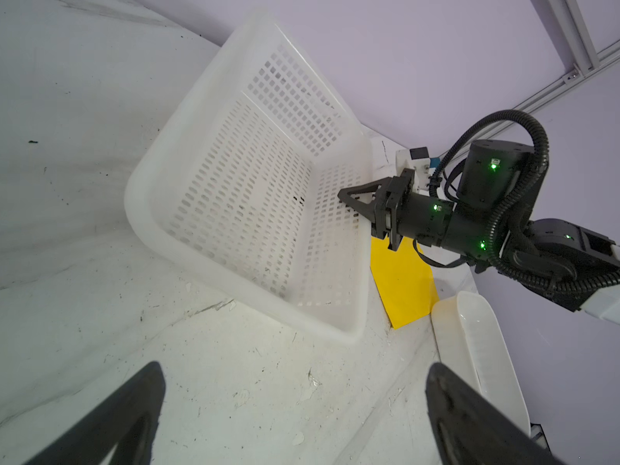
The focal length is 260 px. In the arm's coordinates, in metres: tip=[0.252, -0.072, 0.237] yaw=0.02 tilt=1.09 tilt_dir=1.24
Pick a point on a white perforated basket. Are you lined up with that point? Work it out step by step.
White perforated basket: at (247, 193)
Going straight down, the gripper lands at: (171, 387)
Error right in the picture ≈ 0.052 m
Error up in the picture ≈ 0.230 m
Picture right, in the arm's axes = (cos(yaw), sin(yaw)) = (cos(0.02), sin(0.02)) = (1.000, 0.020)
Picture up, in the arm's axes = (-sin(yaw), cos(yaw)) = (-0.020, 1.000)
Move = error right · picture right + error up · picture up = 0.052 · (1.000, 0.020) + 0.230 · (-0.020, 1.000) = (0.047, 0.231) m
Target = tip + move = (0.252, -0.072) + (0.047, 0.231) = (0.299, 0.159) m
Length of the move = √(0.047² + 0.231²) = 0.236 m
Lined up (within 0.02 m)? 0.236 ≥ 0.02, so no
